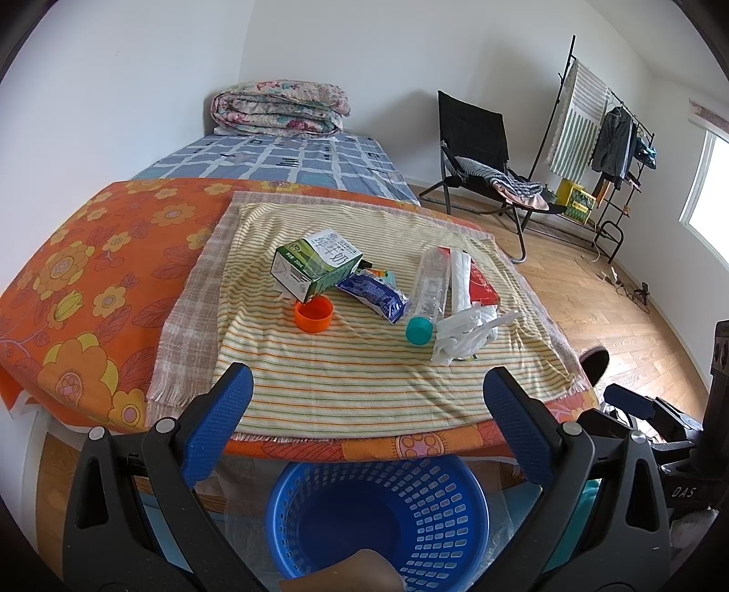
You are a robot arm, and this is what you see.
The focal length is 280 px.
camera distance the spot at (510, 89) minus the spot at (218, 138) - 0.39 meters
farther from viewpoint the spot at (422, 94) vs the spot at (315, 407) - the spot at (422, 94)
camera depth of the spot at (405, 302) - 0.40 meters
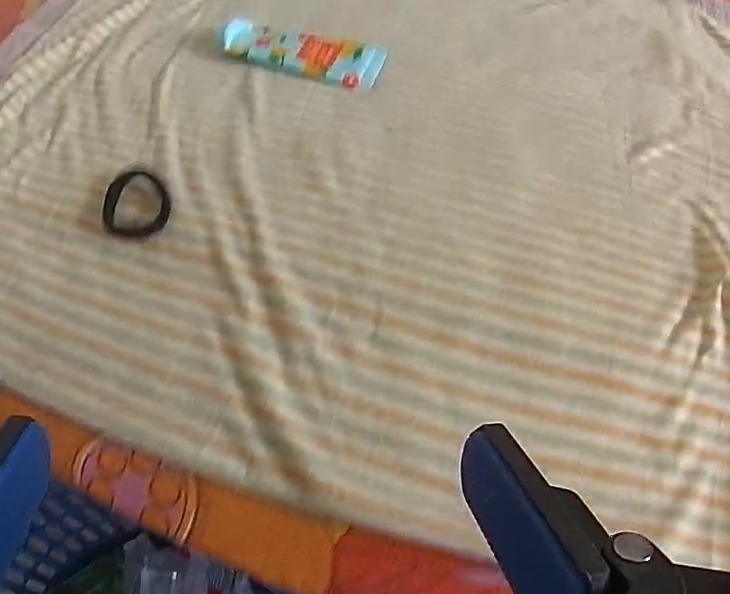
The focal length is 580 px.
camera distance the spot at (325, 10) minus the spot at (285, 174) - 0.09 meters
farther from viewpoint the spot at (466, 454) vs the spot at (124, 0) - the spot at (124, 0)
camera depth of the spot at (582, 27) - 0.36 meters
